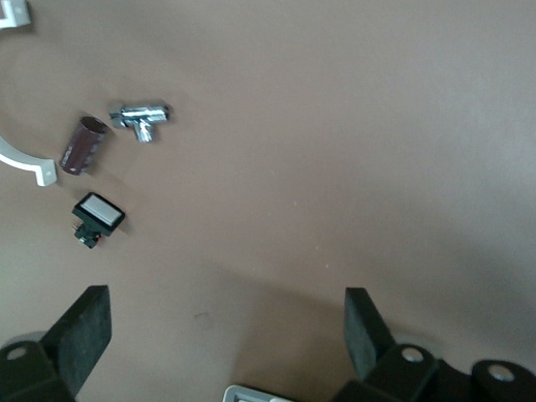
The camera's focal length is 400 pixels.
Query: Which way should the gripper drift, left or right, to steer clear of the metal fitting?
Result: right
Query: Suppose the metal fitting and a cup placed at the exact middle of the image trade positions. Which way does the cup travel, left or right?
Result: left
